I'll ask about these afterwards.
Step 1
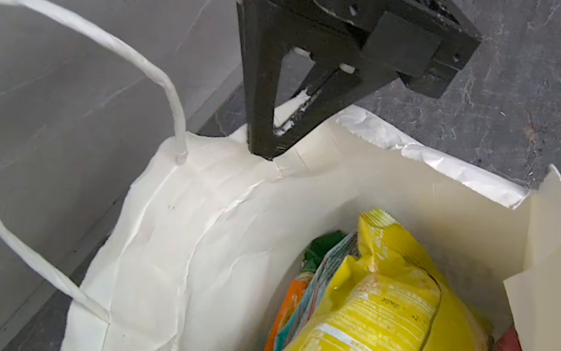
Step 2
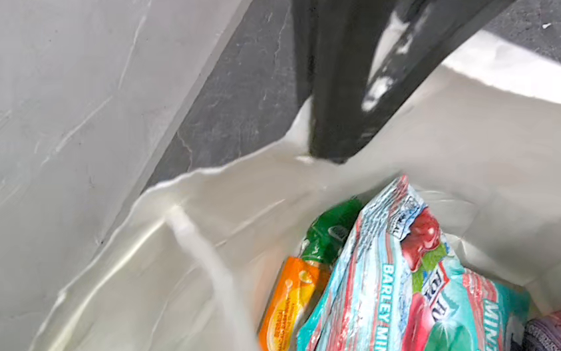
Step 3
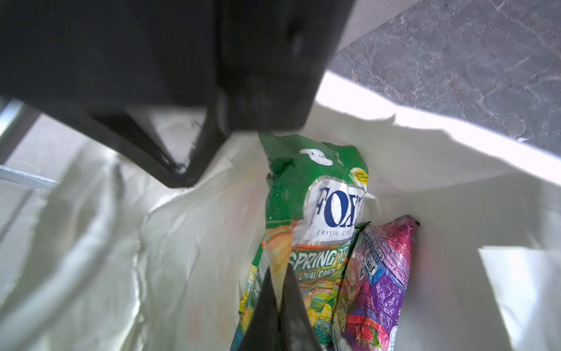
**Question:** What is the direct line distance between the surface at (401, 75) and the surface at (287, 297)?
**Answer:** Somewhere around 39.5cm.

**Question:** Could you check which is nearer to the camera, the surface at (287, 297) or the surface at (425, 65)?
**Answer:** It looks like the surface at (287, 297) is nearer.

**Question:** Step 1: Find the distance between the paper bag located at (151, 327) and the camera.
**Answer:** Somewhere near 21.7cm.

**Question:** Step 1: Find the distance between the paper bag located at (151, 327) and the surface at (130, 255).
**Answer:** ~3.2cm

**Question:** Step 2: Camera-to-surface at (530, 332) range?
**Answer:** Somewhere near 20.6cm.

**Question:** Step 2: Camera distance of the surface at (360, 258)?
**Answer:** The depth is 19.5cm.

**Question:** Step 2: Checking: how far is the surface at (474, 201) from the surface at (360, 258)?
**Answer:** Estimated: 7.4cm.

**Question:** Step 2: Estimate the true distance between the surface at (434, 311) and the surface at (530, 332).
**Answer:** I get 6.1cm.

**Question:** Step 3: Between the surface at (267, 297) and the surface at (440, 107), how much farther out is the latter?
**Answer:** 21.1cm more distance.

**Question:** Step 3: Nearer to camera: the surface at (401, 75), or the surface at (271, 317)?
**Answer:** The surface at (271, 317) is the nearer one.

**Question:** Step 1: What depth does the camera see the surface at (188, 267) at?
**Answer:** It's about 23.8cm away.

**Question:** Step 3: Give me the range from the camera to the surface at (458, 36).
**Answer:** Approximately 30.5cm.

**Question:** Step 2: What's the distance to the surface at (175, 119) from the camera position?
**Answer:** 59.2cm or so.

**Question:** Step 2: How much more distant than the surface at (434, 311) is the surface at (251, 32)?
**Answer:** It's 40.1cm deeper.

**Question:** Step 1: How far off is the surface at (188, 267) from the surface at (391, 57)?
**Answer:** roughly 14.4cm

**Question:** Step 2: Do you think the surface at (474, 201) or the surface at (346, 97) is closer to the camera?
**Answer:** The surface at (346, 97) is closest.

